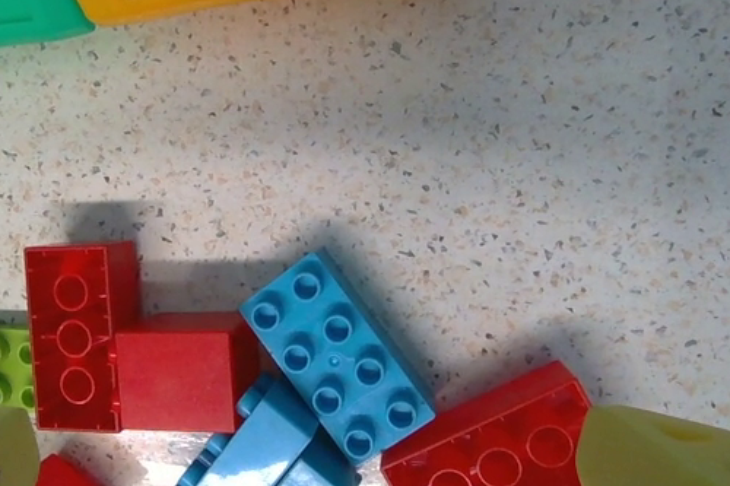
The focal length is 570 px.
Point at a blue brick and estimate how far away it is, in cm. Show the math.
Pixel: (335, 356)
Edge pixels: (277, 276), (399, 440)
Size in pixels = sqrt((399 - 277)^2 + (440 - 276)^2) = 204 px
Real size: about 6.3 cm
Distance = focal length * real size / size in pixels = 570 * 6.3 / 204 = 17.6 cm
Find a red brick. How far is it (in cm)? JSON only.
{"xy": [488, 453], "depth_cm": 16.9}
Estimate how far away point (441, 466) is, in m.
0.172
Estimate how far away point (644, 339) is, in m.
0.179
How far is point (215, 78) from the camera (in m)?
0.202
